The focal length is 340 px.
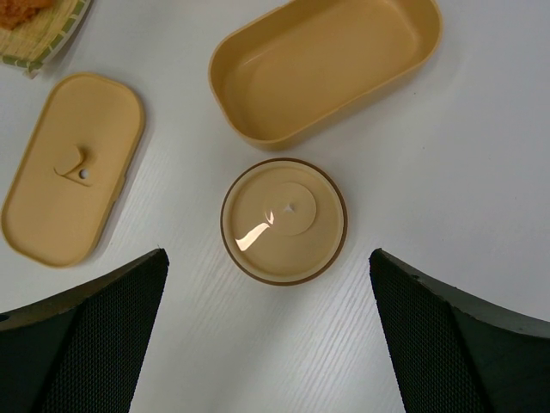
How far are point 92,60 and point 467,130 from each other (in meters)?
0.363

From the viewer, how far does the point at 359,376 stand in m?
0.289

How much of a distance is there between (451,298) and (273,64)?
27.7 centimetres

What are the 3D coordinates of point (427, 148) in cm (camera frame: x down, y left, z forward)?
(-5.4, -13.5, 29.6)

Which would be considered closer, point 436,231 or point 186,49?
point 436,231

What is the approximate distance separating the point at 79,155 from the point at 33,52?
0.114 metres

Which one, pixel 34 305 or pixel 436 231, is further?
pixel 436 231

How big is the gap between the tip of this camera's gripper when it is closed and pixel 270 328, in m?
0.173

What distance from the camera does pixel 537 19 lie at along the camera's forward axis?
29.4 cm

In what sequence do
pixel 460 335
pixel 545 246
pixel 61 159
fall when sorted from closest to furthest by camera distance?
pixel 460 335 < pixel 545 246 < pixel 61 159

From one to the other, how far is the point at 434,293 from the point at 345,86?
251mm

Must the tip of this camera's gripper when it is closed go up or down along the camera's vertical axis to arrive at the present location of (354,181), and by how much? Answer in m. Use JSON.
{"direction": "up", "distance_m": 0.045}

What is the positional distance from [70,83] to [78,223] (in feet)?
0.453

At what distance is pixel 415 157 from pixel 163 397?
31.4 cm

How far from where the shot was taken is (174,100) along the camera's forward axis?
12.70 inches

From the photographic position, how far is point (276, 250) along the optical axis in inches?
11.59

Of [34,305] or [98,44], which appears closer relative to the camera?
[34,305]

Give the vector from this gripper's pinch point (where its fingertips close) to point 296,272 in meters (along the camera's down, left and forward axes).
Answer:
(0.034, -0.022, 0.142)

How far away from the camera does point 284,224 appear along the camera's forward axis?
293mm

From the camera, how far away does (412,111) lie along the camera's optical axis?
299 millimetres

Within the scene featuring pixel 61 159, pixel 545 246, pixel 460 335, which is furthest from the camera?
pixel 61 159

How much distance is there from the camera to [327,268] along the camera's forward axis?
0.297 m

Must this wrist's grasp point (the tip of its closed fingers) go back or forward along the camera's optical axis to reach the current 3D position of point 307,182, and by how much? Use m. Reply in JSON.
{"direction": "forward", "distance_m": 0.145}

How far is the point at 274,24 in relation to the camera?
0.964 ft

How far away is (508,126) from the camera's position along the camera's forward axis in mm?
290

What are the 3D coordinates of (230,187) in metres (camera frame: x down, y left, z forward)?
(-0.020, 0.039, 0.299)

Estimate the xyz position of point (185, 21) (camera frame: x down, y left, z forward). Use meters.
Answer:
(-0.184, 0.088, 0.327)
